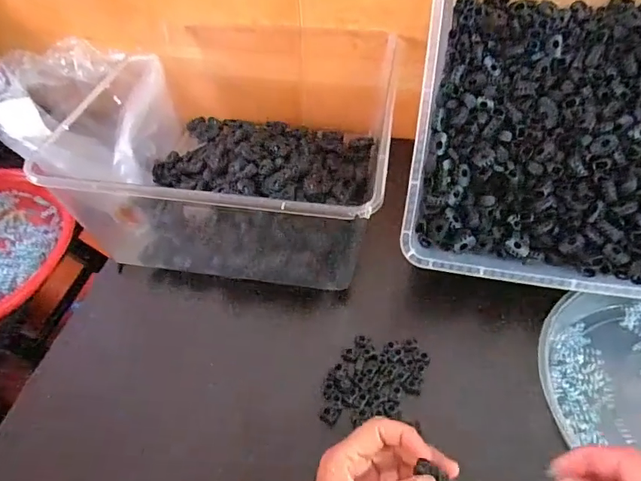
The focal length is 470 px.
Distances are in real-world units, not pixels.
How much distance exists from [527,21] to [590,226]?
219 mm

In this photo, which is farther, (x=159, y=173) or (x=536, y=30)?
(x=159, y=173)

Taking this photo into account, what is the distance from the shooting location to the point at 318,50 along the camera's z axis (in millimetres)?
566

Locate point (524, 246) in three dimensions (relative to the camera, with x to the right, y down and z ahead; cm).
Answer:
(18.7, 0.5, 42.6)

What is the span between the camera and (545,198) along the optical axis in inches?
16.94

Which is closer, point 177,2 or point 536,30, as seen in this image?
point 536,30

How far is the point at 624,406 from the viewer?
15.11 inches

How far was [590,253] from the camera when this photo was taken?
1.354 ft

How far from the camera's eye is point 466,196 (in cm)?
44.1

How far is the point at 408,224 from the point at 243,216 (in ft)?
0.542

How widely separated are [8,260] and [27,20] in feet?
1.229

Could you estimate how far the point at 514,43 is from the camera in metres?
0.470

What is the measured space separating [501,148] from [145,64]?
0.439 meters

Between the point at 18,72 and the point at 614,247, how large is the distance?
2.329 feet

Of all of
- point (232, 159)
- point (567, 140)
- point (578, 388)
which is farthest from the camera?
point (232, 159)

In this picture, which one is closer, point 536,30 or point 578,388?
point 578,388

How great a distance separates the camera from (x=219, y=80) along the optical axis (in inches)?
24.57

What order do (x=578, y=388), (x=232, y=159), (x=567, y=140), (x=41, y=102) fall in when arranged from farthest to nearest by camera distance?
(x=41, y=102) → (x=232, y=159) → (x=567, y=140) → (x=578, y=388)

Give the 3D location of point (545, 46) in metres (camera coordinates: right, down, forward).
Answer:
(0.224, -0.193, 0.465)

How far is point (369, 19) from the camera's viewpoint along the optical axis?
52.9cm

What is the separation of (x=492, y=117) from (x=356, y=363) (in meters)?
0.266

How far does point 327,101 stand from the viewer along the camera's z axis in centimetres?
61.4

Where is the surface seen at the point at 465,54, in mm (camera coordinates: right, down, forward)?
(142, -182, 455)
